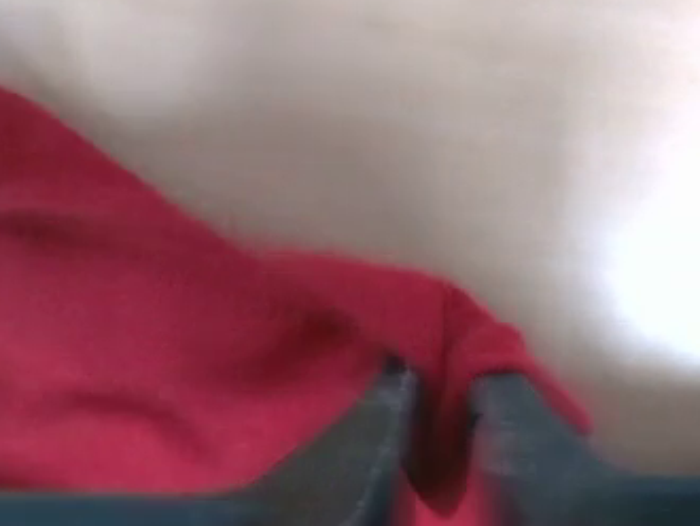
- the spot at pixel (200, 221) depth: 23.0 cm
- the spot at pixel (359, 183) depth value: 22.3 cm
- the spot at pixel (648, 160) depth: 21.3 cm
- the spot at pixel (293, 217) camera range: 22.7 cm
